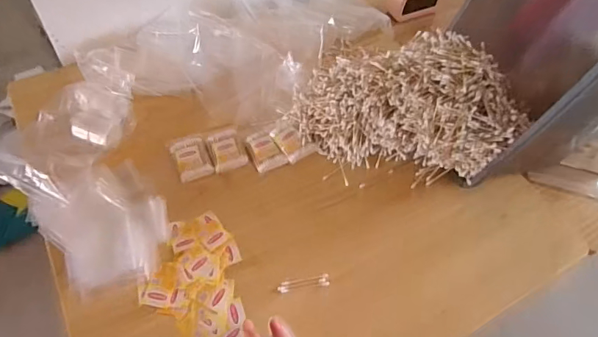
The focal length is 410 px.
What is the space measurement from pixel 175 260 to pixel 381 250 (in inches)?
12.81

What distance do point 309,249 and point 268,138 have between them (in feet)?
0.698

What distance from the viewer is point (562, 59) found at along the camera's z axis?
837 millimetres

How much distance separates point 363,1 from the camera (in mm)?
1008

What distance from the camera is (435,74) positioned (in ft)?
2.265

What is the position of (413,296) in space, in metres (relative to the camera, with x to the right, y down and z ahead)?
(0.176, 0.197, 0.640)

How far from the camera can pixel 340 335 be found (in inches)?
23.23

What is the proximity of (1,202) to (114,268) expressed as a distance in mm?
869

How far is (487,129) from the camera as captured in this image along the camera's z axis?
2.203ft

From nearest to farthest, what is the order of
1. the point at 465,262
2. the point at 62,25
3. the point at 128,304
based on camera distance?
the point at 128,304
the point at 465,262
the point at 62,25

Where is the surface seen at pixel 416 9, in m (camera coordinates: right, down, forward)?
(0.286, -0.389, 1.014)

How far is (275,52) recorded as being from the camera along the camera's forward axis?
843 millimetres

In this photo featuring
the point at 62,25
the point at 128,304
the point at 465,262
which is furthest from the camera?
the point at 62,25

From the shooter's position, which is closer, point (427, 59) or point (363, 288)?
point (363, 288)

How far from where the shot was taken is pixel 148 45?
0.817 meters

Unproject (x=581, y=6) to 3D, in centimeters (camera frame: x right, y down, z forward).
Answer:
(52.9, -30.2, 77.7)

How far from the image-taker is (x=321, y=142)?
0.741 meters

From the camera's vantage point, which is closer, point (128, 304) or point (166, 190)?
point (128, 304)

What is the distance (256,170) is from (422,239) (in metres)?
0.304

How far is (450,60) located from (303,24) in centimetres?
33.1

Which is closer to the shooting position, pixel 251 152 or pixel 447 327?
pixel 447 327

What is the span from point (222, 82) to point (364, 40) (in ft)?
1.119

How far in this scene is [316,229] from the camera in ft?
2.213
